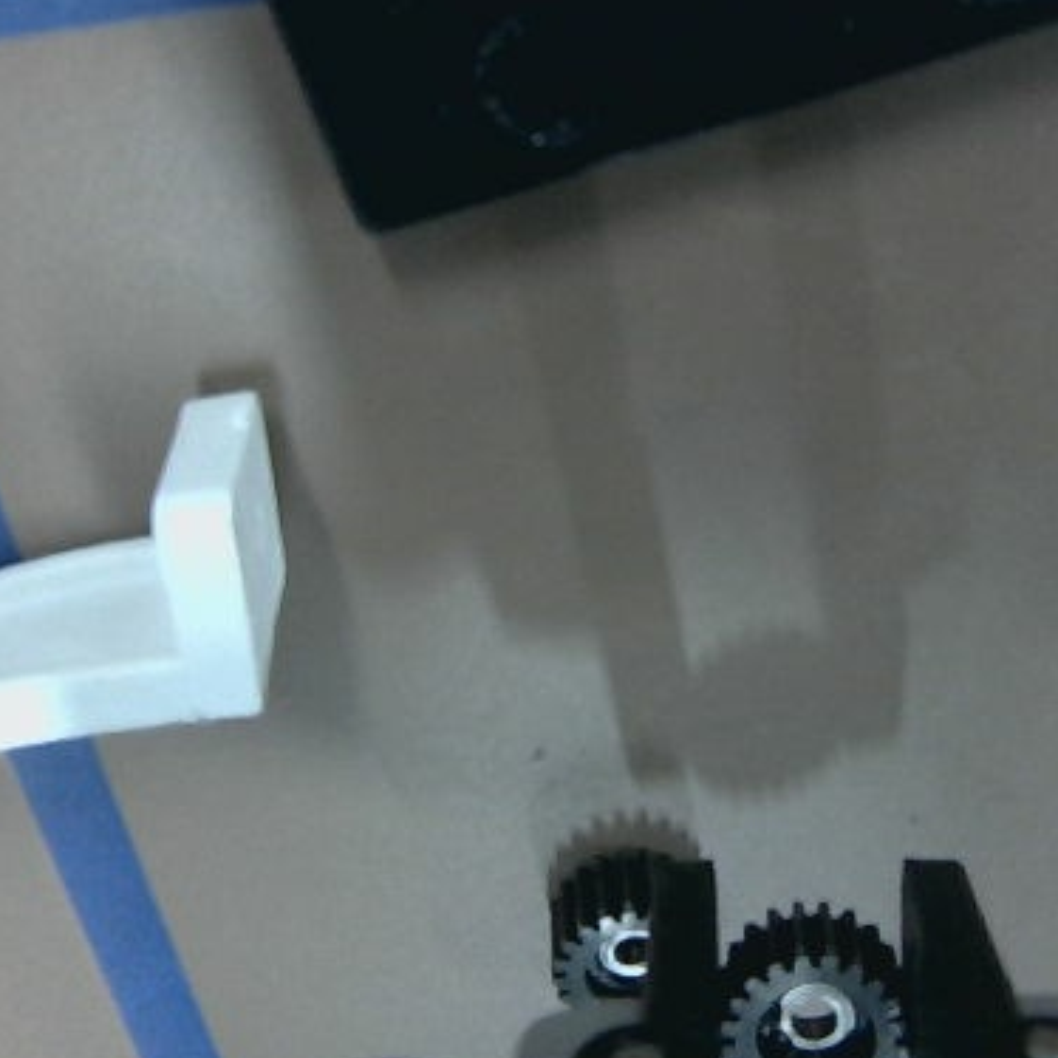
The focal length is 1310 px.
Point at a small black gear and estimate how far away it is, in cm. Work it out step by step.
Pixel: (601, 903)
Edges: (591, 1000), (611, 857)
Apparent size = sqrt((611 - 591)**2 + (1000 - 857)**2) = 144 px
Physical size ~ 1.8 cm
Distance = focal length * physical size / apparent size = 1310 * 1.8 / 144 = 16.4 cm
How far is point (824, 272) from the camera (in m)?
0.148
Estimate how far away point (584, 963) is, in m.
0.170
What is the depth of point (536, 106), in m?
0.126
